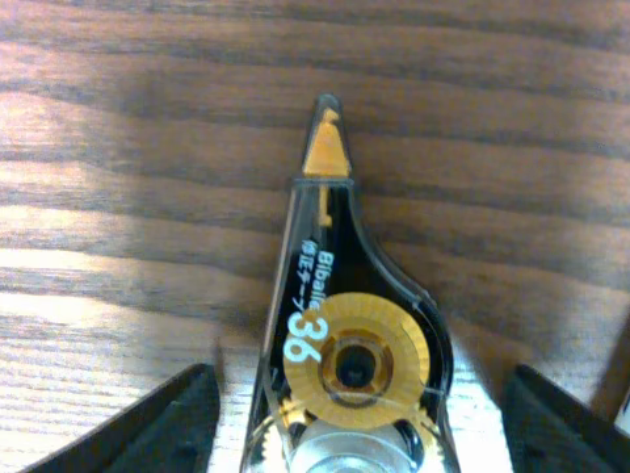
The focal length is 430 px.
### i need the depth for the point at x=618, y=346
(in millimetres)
About 87 mm.

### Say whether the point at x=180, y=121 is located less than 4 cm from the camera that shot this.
No

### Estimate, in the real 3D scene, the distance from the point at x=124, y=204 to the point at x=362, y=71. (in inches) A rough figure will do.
About 2 in, straight-line.

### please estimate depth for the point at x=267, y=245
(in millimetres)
Close to 94 mm.

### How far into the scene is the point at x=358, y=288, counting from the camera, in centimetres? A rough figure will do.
Its depth is about 8 cm.

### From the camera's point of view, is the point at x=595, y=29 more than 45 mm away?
Yes

